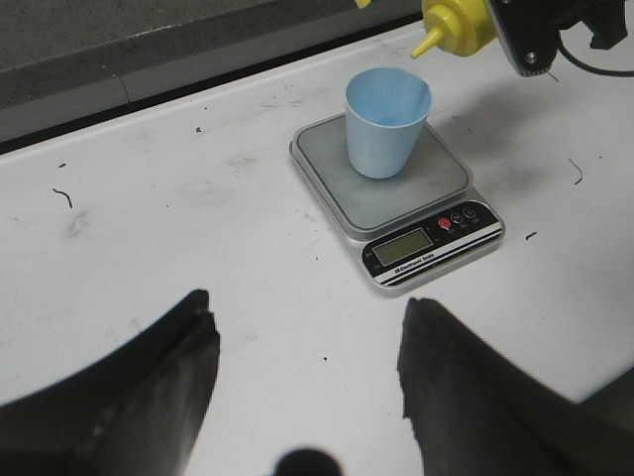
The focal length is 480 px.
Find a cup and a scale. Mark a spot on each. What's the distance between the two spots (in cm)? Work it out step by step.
Cup: pixel (388, 99), depth ≈ 45.8 cm
Scale: pixel (412, 225), depth ≈ 45.7 cm
Gap across the image ≈ 12.0 cm
Depth gap = 45.8 − 45.7 = 0.1 cm
Straight-line distance = √(gap across the image² + depth gap²) = √(12.0² + 0.1²) = 12.0 cm
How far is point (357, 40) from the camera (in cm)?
66.5
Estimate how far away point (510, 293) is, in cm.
44.4
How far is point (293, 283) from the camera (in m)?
0.445
